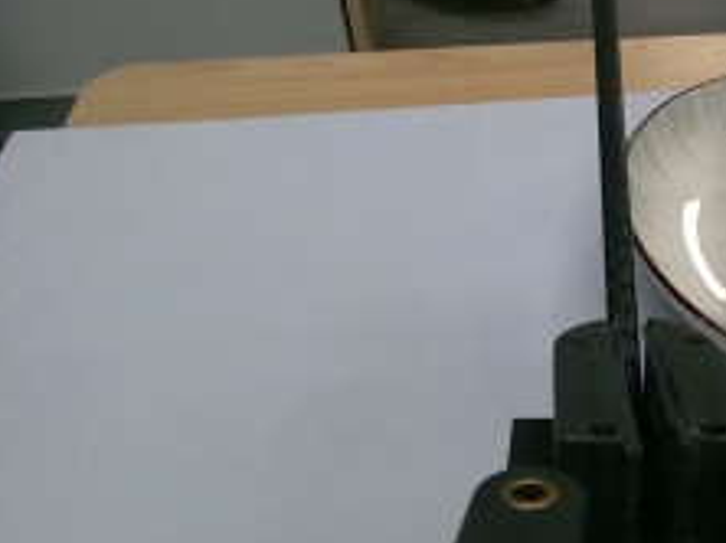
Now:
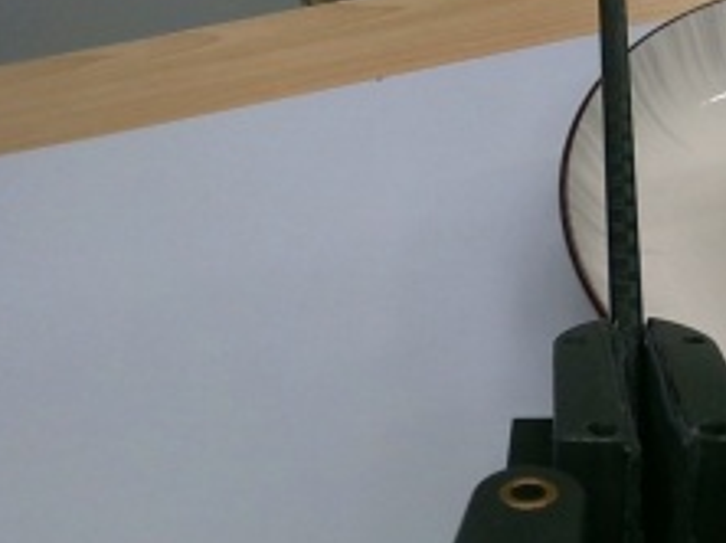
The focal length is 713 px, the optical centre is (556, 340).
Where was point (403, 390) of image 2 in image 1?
[486, 313]
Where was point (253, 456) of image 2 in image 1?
[372, 344]
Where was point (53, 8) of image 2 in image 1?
[124, 39]
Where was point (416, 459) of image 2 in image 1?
[495, 357]
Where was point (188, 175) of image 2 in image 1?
[320, 153]
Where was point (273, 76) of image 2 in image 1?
[379, 96]
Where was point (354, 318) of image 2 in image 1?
[450, 263]
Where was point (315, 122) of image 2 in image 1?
[421, 128]
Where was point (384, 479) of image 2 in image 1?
[470, 367]
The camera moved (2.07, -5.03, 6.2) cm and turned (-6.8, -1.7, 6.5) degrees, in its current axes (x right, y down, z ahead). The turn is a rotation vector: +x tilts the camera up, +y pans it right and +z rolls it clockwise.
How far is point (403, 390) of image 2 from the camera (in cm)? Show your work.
Match in image 1: (486, 313)
Lens distortion: small
With the camera's turn undone = (486, 313) rotated by (6.8, 1.7, -6.5) degrees = (499, 235)
Shift in y = 235 - 390 = -155 px
Pixels from centre = 235 - 340 = -105 px
Depth = (focal length × move down - pixels from centre × move ahead) / shift = (713 × (-5.03) - (-105) × 6.2) / (-155) = (-3586.39 - (-651)) / (-155) = -2935.39 / (-155) = 18.9 cm
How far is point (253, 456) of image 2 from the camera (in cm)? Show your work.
Match in image 1: (372, 344)
Lens distortion: small
With the camera's turn undone = (372, 344) rotated by (6.8, 1.7, -6.5) degrees = (390, 279)
Shift in y = 279 - 456 = -177 px
Pixels from centre = 279 - 340 = -61 px
Depth = (focal length × move down - pixels from centre × move ahead) / shift = (713 × (-5.03) - (-61) × 6.2) / (-177) = (-3586.39 - (-378.2)) / (-177) = -3208.19 / (-177) = 18.1 cm
